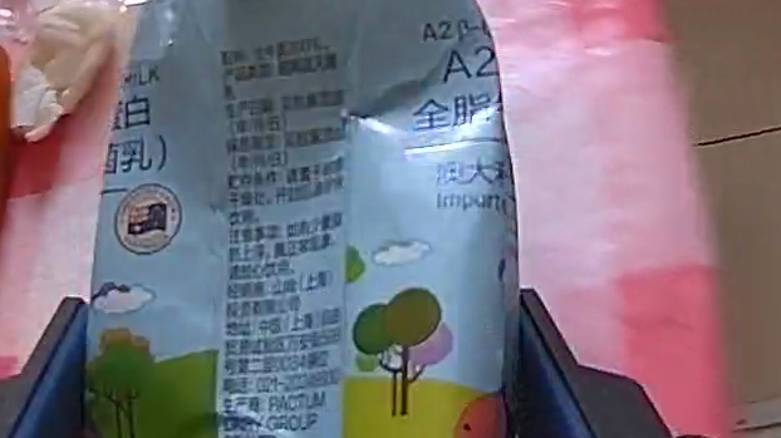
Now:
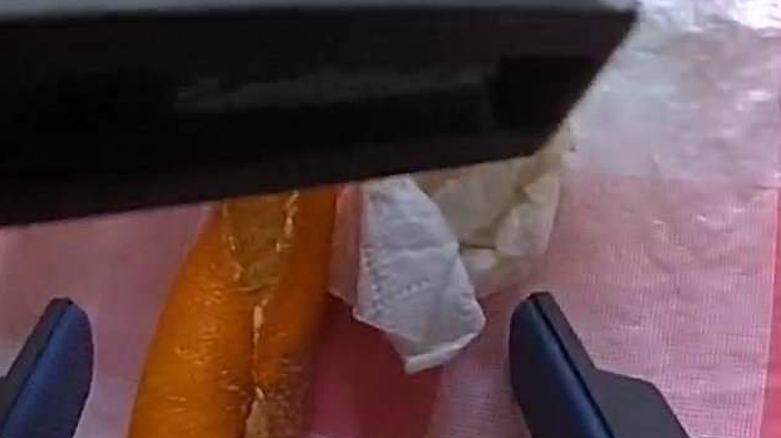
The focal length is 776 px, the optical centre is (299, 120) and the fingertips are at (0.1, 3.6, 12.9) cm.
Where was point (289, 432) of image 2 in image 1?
out of view
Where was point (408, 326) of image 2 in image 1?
[26, 120]
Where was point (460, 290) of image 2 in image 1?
[48, 101]
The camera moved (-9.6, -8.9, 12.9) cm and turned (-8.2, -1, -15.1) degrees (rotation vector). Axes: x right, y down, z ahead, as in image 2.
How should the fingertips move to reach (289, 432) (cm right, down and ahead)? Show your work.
In image 1: out of view, so can't triangulate
Depth ≈ 12.0 cm
Right of the camera ≈ -0.2 cm
Down from the camera ≈ 5.1 cm
Offset = (right, down, depth) − fingertips = (-0.2, 5.1, 12.0) − (0.1, 3.6, 12.9) = (-0.3, 1.5, -0.9) cm
Between the fingers? maybe
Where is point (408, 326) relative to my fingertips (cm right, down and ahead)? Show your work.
In image 1: (26, 120)
Lens distortion: small
Without the rotation = (26, 120) rotated by (8.2, 1, 15.1) degrees = (61, -61)
Shift in y = -61 − 326 = -387 px
Pixels from centre = -61 − 120 = -181 px
Depth = (focal length × move down − pixels from centre × move ahead) / shift = (776 × (-8.9) − (-181) × 12.9) / (-387) = (-6906.4 − (-2334.9)) / (-387) = -4571.5 / (-387) = 11.8 cm
Right of the camera = (x − centre x) × depth / focal length = (408 − 299) × 11.8 / 776 = 1.7 cm
Down from the camera = (y − centre y) × depth / focal length = (326 − 120) × 11.8 / 776 = 3.1 cm
Offset = (right, down, depth) − fingertips = (1.7, 3.1, 11.8) − (0.1, 3.6, 12.9) = (1.6, -0.5, -1.1) cm
Between the fingers? yes
